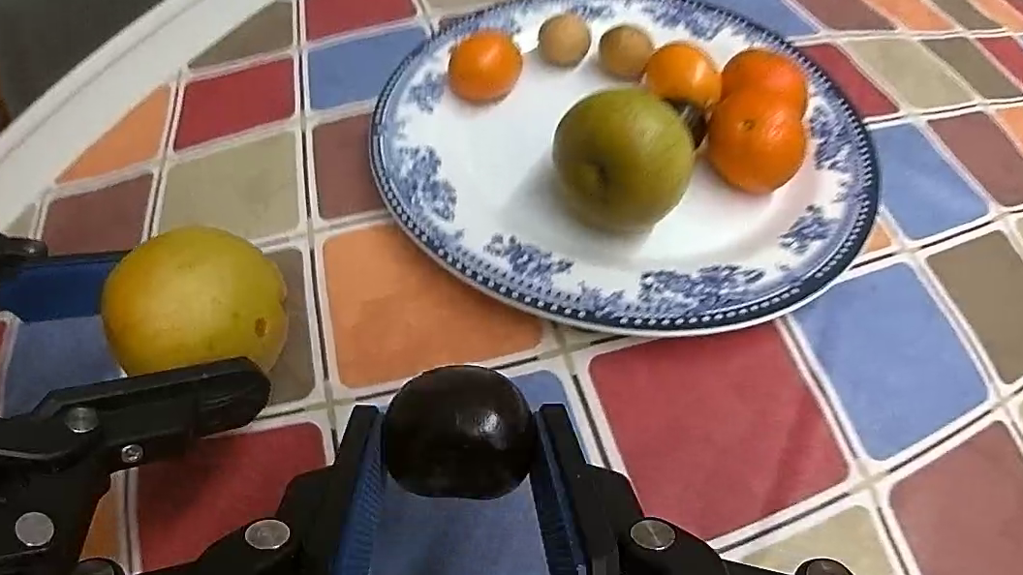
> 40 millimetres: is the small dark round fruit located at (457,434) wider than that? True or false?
False.
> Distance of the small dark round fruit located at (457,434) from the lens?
103 millimetres.
